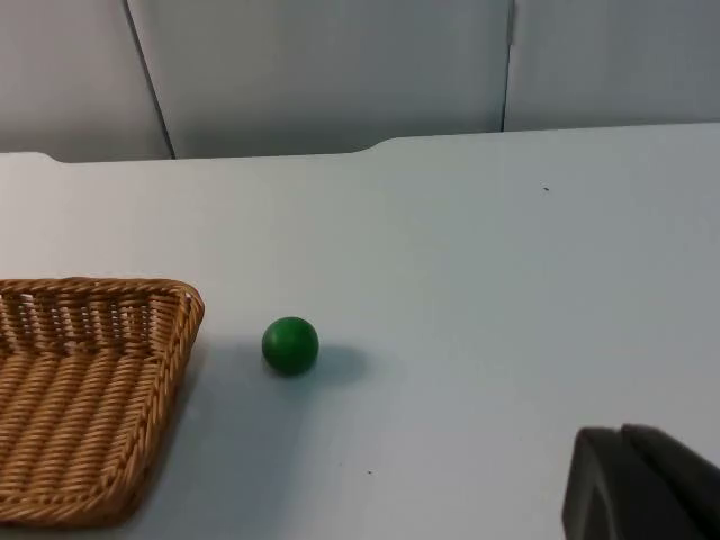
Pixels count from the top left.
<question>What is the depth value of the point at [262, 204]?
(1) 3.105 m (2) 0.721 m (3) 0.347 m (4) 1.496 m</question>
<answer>2</answer>
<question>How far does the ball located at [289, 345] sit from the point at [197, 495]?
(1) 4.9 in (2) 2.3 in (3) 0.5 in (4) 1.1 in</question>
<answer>1</answer>
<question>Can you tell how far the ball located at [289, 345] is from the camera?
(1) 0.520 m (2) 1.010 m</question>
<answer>1</answer>
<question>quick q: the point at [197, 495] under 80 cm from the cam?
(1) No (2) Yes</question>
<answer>2</answer>
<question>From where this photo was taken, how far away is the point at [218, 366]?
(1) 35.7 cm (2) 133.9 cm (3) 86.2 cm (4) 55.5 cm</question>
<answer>4</answer>
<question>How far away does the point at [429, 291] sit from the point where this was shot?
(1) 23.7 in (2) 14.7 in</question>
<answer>1</answer>
